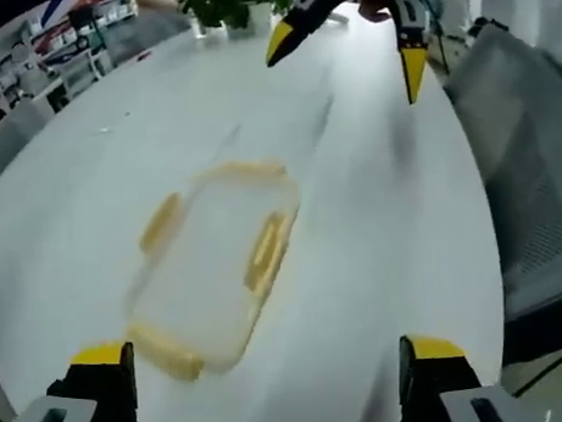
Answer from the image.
* **nearer the camera, the spot at column 372, row 343 or the spot at column 218, row 167:** the spot at column 372, row 343
* **the spot at column 144, row 70 depth from viewpoint:** 67 centimetres
* **the spot at column 378, row 120 to the spot at column 144, row 70 dist:** 75 centimetres
* **depth to the spot at column 100, row 250:** 22 centimetres
* **the spot at column 411, row 46 depth:** 17 centimetres
* **the spot at column 366, row 75 distance from lens:** 42 centimetres
* **3D dist the spot at column 366, row 75 to the spot at column 372, row 343:** 45 centimetres
